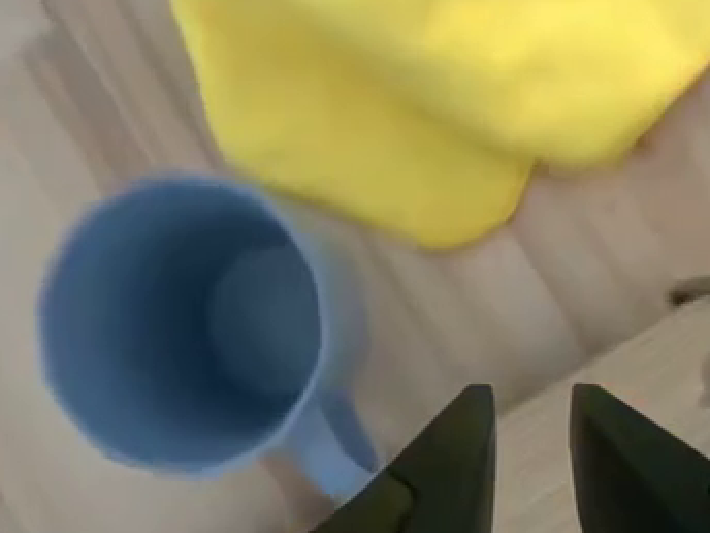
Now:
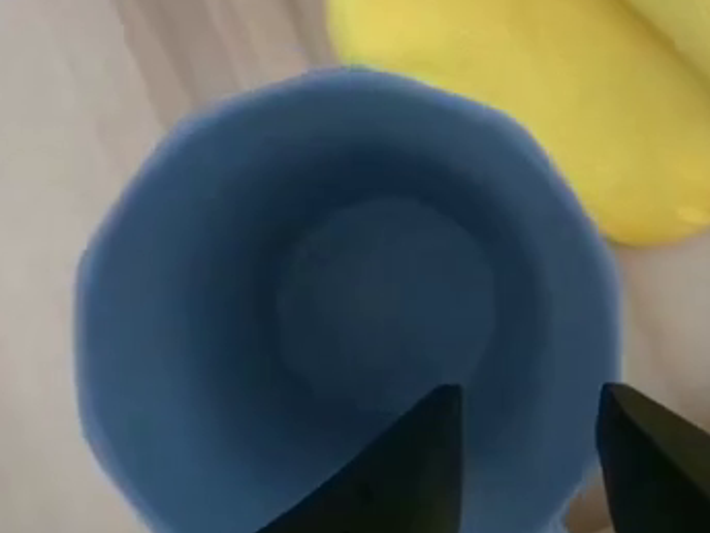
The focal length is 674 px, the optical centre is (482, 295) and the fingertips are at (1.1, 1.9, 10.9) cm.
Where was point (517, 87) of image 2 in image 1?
[340, 159]
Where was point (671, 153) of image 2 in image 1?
[457, 186]
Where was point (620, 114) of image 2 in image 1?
[418, 166]
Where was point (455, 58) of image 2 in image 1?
[294, 146]
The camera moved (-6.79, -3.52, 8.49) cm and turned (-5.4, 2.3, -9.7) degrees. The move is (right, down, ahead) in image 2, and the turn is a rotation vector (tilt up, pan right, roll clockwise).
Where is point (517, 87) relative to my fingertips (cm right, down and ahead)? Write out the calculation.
Match in image 1: (340, 159)
Lens distortion: small
With the camera's turn undone = (340, 159) rotated by (5.4, -2.3, 9.7) degrees = (339, 65)
Shift in x = 339 - 517 = -178 px
Pixels from centre = 339 - 482 = -143 px
Depth = (focal length × move right - pixels from centre × move ahead) / shift = (674 × (-6.79) - (-143) × 8.49) / (-178) = (-4576.46 - (-1214.07)) / (-178) = -3362.39 / (-178) = 18.9 cm
Right of the camera = (x - centre x) × depth / focal length = (517 - 482) × 18.9 / 674 = 1.0 cm
Down from the camera = (y - centre y) × depth / focal length = (87 - 295) × 18.9 / 674 = -5.8 cm
Offset = (right, down, depth) - fingertips = (1.0, -5.8, 18.9) - (1.1, 1.9, 10.9) = (-0.1, -7.7, 8.0) cm
Is that point where the fingertips would close? no
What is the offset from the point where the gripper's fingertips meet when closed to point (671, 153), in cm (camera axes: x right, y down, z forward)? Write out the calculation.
Match in image 1: (457, 186)
Lens distortion: small
With the camera's turn undone = (457, 186) rotated by (5.4, -2.3, 9.7) degrees = (454, 115)
Shift in x = 454 - 671 = -217 px
Pixels from centre = 454 - 482 = -28 px
Depth = (focal length × move right - pixels from centre × move ahead) / shift = (674 × (-6.79) - (-28) × 8.49) / (-217) = (-4576.46 - (-237.72)) / (-217) = -4338.74 / (-217) = 20.0 cm
Right of the camera = (x - centre x) × depth / focal length = (671 - 482) × 20.0 / 674 = 5.6 cm
Down from the camera = (y - centre y) × depth / focal length = (153 - 295) × 20.0 / 674 = -4.2 cm
Offset = (right, down, depth) - fingertips = (5.6, -4.2, 20.0) - (1.1, 1.9, 10.9) = (4.5, -6.1, 9.1) cm
Is that point where the fingertips would close? no
